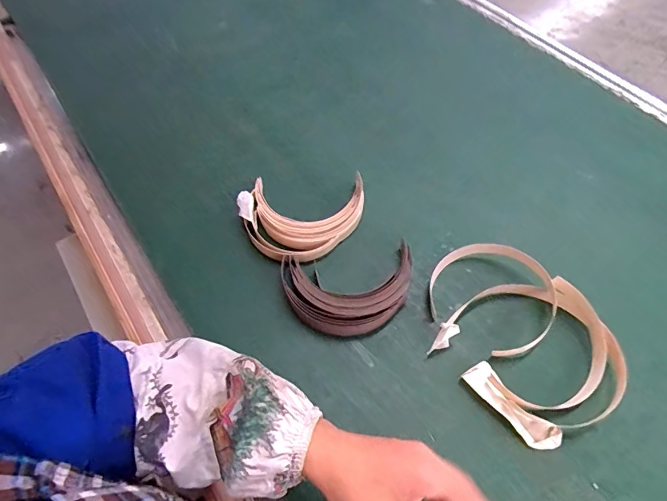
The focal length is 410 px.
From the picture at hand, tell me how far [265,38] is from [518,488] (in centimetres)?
91.8

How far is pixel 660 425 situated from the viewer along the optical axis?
0.44m

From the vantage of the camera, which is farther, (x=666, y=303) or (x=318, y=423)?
(x=666, y=303)

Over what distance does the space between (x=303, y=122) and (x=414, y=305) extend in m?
0.39

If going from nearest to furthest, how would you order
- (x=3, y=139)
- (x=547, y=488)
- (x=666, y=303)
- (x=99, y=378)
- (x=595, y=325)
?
1. (x=99, y=378)
2. (x=547, y=488)
3. (x=595, y=325)
4. (x=666, y=303)
5. (x=3, y=139)

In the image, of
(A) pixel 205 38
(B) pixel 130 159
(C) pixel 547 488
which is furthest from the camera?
(B) pixel 130 159

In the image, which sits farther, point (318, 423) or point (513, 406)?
point (513, 406)

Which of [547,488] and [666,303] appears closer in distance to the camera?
[547,488]

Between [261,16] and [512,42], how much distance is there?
1.681 ft

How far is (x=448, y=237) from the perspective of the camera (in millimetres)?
596

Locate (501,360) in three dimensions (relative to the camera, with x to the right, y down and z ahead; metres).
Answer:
(0.198, 0.130, 0.489)

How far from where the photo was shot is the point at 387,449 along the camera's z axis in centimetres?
30.4

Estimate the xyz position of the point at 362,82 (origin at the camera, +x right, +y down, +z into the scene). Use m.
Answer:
(0.054, -0.313, 0.769)

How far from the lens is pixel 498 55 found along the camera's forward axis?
789 mm

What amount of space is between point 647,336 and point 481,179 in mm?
300

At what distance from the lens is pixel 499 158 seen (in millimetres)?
669

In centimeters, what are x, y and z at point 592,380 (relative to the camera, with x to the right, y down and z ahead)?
(28.6, 14.3, 45.7)

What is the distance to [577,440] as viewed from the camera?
43.9 cm

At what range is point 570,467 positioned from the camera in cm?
42.7

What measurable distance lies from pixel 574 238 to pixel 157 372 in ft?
1.81

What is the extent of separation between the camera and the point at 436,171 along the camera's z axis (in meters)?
0.67

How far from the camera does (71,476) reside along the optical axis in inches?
10.37

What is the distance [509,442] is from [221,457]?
12.10 inches
